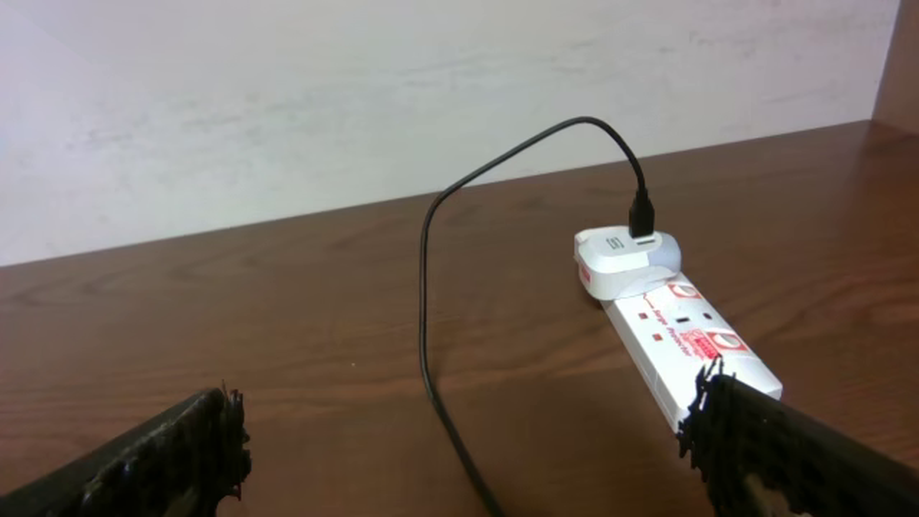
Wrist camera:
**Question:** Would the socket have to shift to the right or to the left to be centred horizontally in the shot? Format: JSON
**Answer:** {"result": "left"}

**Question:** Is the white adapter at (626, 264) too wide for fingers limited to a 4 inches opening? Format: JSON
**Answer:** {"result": false}

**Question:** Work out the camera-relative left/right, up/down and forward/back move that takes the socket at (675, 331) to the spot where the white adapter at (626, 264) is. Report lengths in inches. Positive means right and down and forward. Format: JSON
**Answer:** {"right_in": -0.7, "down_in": -1.7, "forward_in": 1.5}

